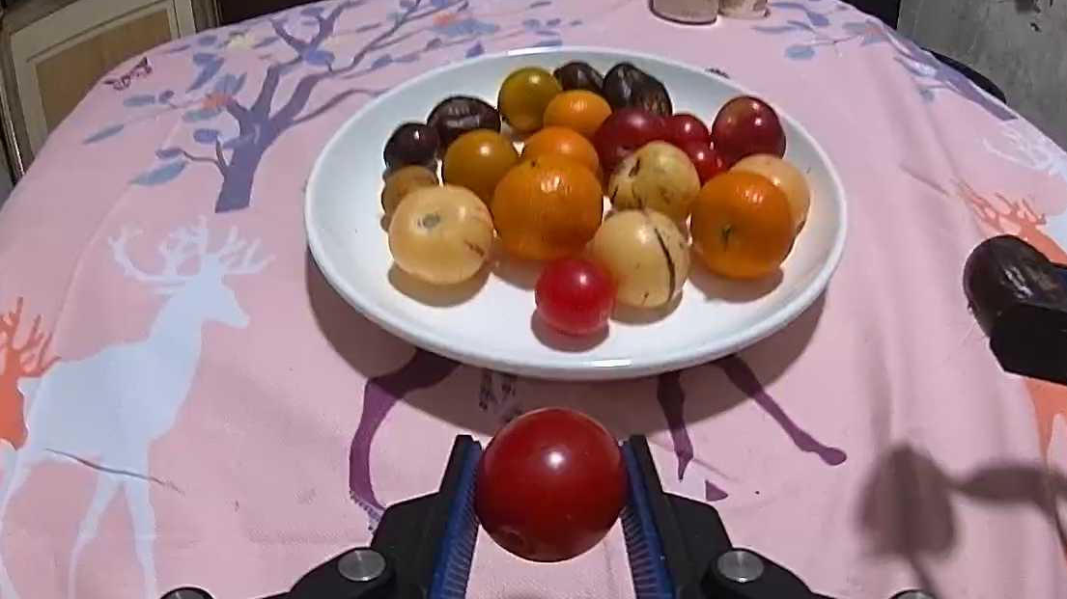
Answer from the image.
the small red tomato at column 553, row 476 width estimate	2.7 centimetres.
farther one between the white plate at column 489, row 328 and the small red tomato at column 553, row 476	The white plate.
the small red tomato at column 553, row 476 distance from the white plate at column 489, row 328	13.7 centimetres.
